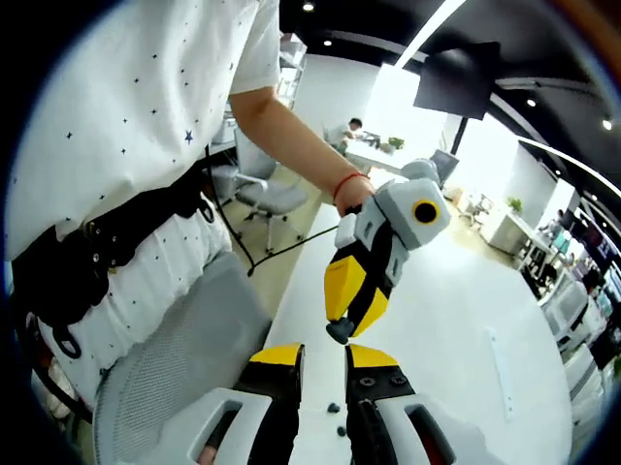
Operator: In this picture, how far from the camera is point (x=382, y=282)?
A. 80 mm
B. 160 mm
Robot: B
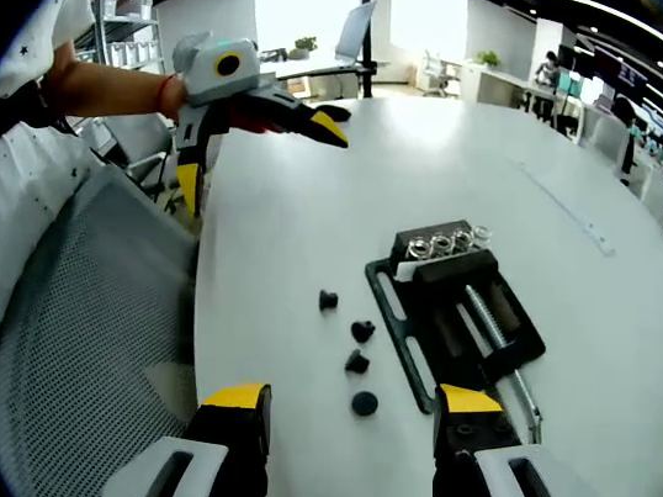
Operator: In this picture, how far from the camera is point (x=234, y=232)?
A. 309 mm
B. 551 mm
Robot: A
